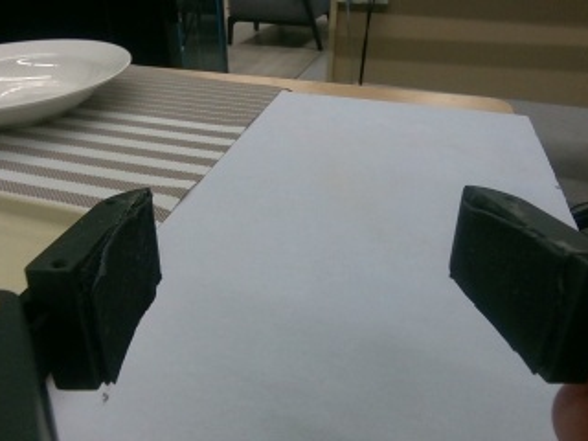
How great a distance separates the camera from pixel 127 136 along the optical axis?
31.9 cm

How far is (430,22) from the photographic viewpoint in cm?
130.4

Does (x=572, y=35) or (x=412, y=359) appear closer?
(x=412, y=359)

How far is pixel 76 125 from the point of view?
334 mm

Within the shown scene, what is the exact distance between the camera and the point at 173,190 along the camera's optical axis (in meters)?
0.256

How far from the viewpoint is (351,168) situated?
0.284m

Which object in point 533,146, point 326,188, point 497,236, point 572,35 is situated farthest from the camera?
point 572,35

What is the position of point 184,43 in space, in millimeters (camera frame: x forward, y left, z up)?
(1641, 456, 740)

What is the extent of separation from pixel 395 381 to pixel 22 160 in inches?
11.50

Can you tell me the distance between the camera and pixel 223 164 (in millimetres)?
285

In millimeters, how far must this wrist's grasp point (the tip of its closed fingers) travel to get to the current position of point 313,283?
85

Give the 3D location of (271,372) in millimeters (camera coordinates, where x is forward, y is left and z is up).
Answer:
(157, 9, -60)

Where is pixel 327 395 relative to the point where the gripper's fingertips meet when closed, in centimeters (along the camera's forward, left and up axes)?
(3.6, -0.9, -5.9)

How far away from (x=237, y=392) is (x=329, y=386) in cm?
3.5

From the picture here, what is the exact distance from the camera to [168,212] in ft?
0.777

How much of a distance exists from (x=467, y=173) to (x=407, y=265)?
11.1 centimetres

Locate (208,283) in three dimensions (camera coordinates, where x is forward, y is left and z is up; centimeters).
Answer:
(19.3, 4.2, -3.1)

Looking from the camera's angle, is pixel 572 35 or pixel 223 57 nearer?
pixel 572 35

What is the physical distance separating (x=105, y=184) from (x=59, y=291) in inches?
8.58

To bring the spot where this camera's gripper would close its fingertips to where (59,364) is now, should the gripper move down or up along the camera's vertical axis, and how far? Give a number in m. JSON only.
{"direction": "down", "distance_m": 0.019}

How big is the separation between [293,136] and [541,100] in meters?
1.371

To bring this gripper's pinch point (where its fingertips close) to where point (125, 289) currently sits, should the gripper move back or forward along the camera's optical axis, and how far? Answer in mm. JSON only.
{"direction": "back", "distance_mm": 32}

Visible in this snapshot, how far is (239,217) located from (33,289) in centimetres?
17.2

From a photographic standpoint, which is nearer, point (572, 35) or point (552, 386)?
point (552, 386)

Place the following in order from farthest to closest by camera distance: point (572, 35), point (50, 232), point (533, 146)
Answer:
point (572, 35) > point (533, 146) > point (50, 232)

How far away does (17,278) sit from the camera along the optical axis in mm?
187

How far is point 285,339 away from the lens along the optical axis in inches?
6.66
